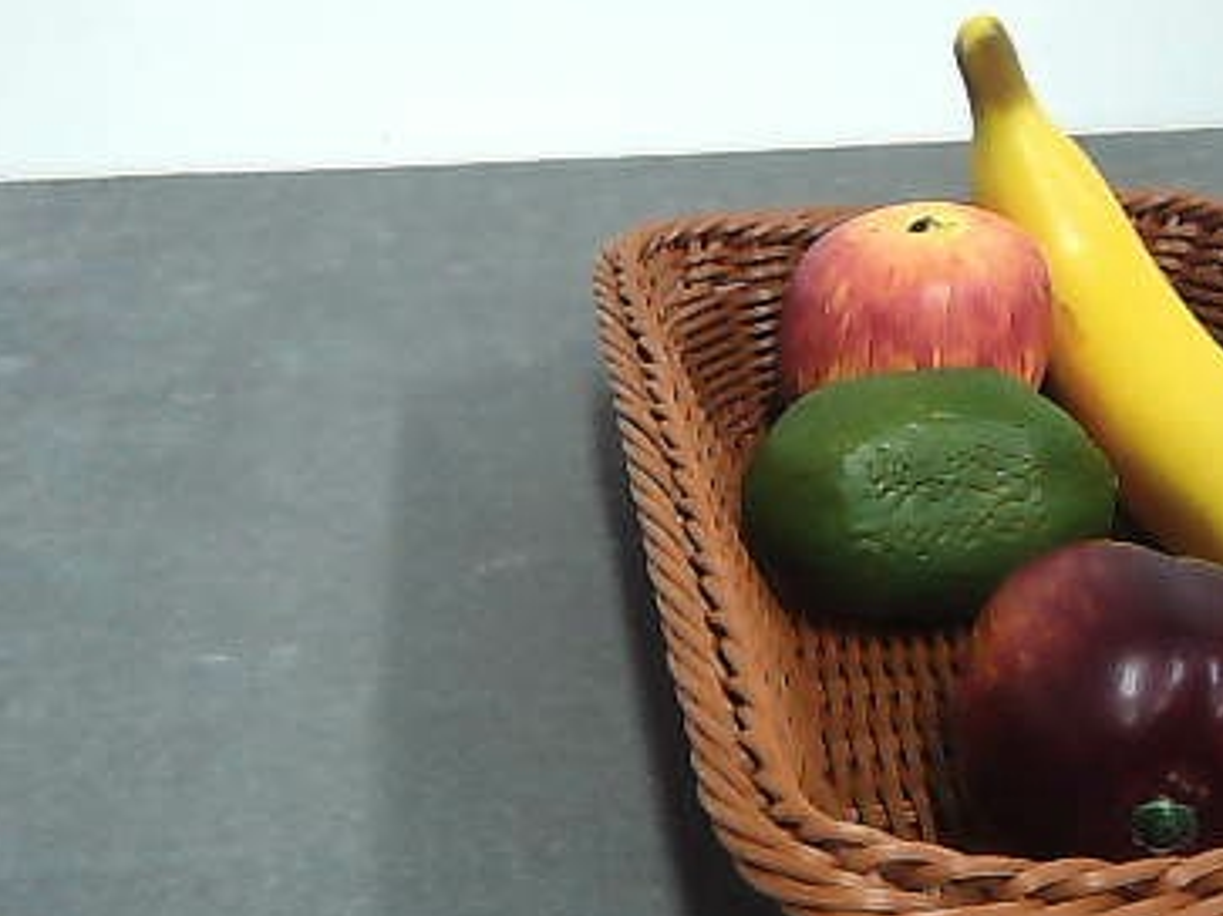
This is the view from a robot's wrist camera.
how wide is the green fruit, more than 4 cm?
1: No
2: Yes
2
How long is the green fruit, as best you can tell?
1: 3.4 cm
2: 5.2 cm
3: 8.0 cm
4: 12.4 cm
3
